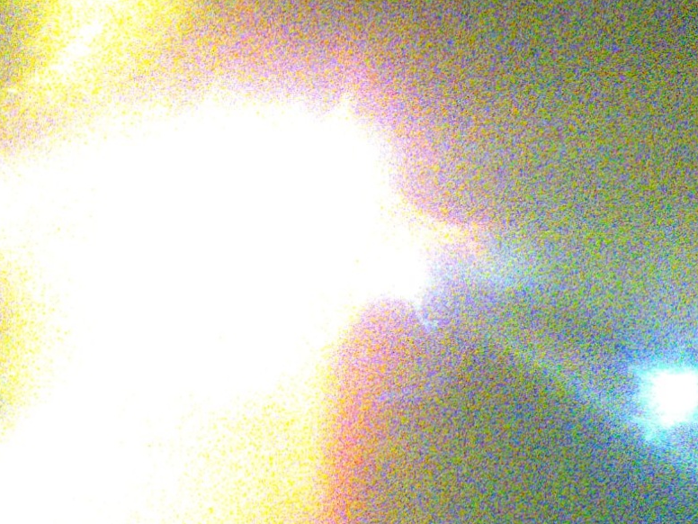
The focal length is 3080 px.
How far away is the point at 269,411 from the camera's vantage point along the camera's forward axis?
30.4 metres

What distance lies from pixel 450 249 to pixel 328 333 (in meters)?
1.45

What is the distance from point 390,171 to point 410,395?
2213 mm

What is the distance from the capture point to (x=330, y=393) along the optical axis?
30.4 meters

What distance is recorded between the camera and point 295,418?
30.3 meters

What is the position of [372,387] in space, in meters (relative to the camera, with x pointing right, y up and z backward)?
(0.24, -1.23, -30.43)

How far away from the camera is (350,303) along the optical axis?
99.5ft

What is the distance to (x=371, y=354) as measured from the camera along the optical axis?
3046 cm

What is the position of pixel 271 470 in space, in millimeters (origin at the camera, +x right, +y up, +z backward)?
(-760, -2034, -30321)

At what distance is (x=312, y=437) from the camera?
30280 millimetres

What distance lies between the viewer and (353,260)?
30.4 m

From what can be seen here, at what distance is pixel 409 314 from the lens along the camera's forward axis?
30345 millimetres

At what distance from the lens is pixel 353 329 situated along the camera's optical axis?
30.4 metres

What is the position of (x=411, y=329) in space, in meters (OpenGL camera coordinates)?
(0.62, -0.65, -30.38)
